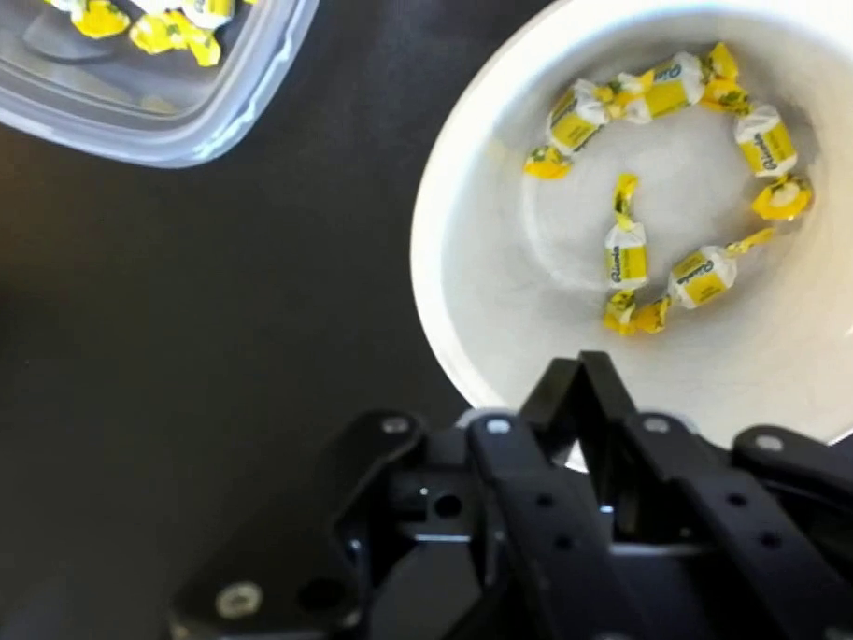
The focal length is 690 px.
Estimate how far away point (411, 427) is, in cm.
12.3
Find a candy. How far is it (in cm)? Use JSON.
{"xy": [578, 118], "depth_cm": 22.8}
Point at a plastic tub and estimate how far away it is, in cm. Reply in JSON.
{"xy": [130, 106], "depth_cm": 23.3}
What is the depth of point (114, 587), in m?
0.419
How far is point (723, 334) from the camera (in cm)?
25.0
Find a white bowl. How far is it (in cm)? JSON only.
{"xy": [810, 347], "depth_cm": 22.2}
